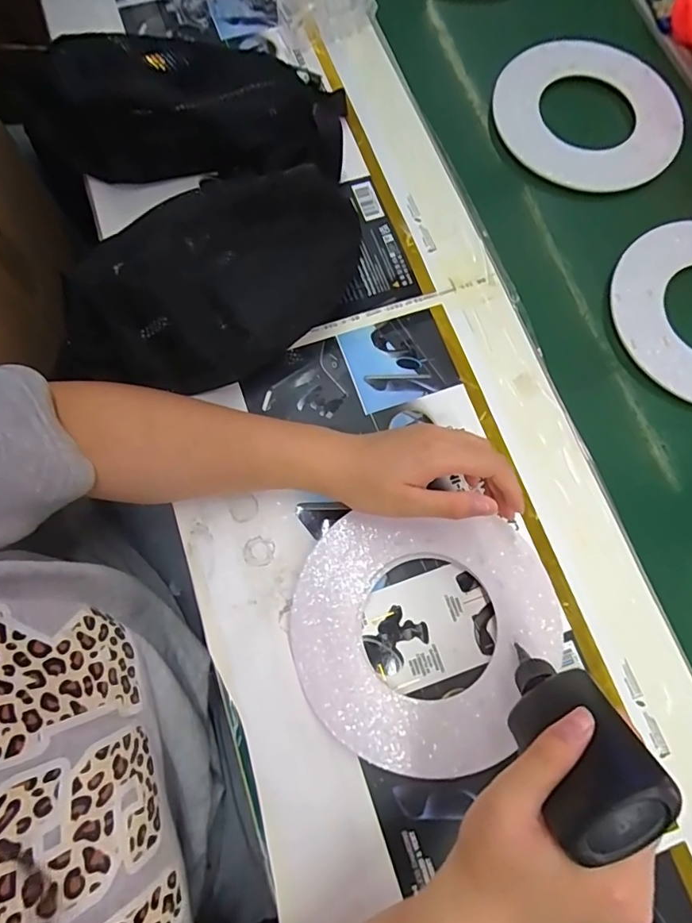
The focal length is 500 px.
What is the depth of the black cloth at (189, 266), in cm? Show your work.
Opposite edges: (57, 375), (360, 223)
Real size ≈ 27.6 cm
Size in the image = √((360 − 57)² + (375 − 223)²) = 339 px
Depth = focal length × real size / size in the image = 500 × 27.6 / 339 = 40.7 cm
